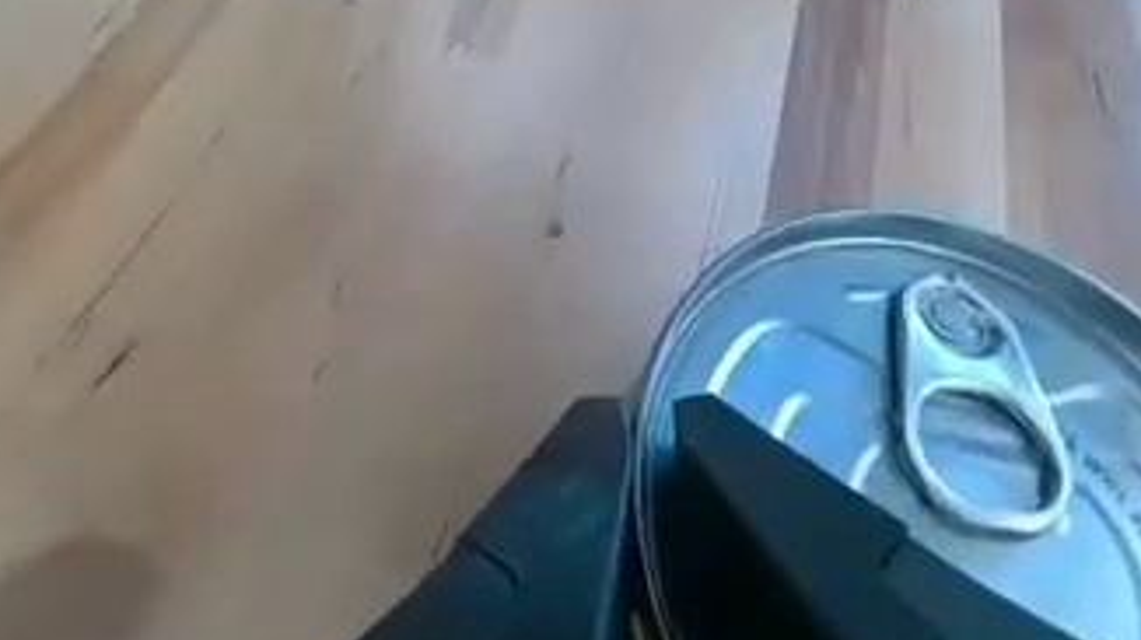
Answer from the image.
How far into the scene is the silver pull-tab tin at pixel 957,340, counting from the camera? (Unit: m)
0.126
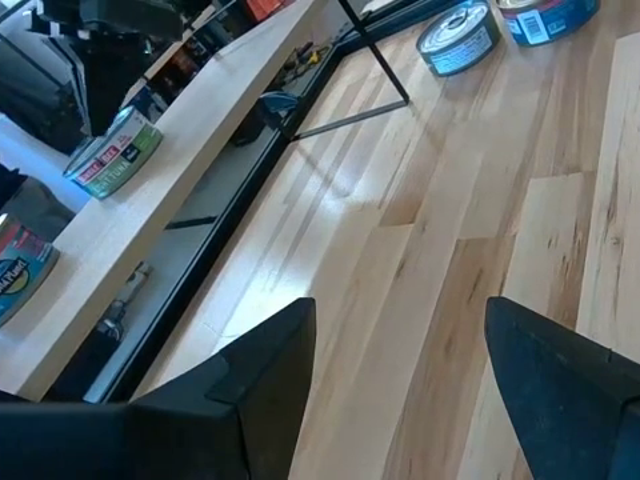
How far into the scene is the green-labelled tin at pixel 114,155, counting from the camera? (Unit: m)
0.353
